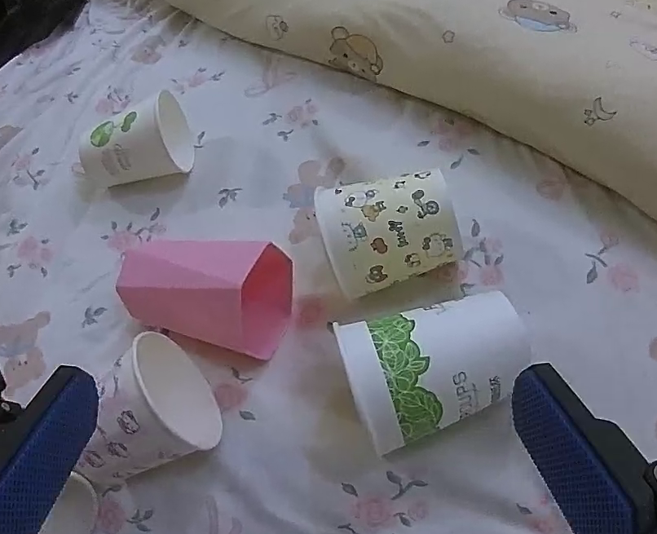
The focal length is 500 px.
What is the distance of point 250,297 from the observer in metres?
0.254

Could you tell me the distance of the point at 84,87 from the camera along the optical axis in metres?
0.485

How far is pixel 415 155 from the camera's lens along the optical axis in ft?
1.127

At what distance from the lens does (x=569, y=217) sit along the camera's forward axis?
28.7 cm

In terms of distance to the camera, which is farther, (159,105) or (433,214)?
(159,105)

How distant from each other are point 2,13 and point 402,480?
38.72 inches

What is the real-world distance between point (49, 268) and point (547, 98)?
0.374m

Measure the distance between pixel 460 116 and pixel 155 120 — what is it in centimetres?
22.8

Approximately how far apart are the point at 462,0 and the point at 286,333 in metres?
0.267

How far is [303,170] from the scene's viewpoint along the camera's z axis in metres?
0.366

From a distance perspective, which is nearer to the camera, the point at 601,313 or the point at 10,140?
the point at 601,313

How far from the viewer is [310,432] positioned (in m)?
0.256

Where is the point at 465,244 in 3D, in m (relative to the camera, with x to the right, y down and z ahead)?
(0.081, -0.012, 0.292)

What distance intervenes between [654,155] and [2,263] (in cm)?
47.6

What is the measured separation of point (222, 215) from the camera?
0.356m

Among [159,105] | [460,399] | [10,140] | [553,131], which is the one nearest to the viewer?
[460,399]

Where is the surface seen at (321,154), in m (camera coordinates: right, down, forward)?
(-0.005, -0.084, 0.369)

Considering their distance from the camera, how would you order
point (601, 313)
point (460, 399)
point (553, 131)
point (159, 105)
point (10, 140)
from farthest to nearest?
point (10, 140), point (159, 105), point (553, 131), point (601, 313), point (460, 399)

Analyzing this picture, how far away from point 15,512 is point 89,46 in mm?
646

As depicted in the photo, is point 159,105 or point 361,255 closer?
point 361,255

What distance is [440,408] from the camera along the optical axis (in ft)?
0.679

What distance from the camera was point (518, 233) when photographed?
28.9cm

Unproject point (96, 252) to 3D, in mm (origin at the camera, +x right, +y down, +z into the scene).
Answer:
(-176, -9, 353)
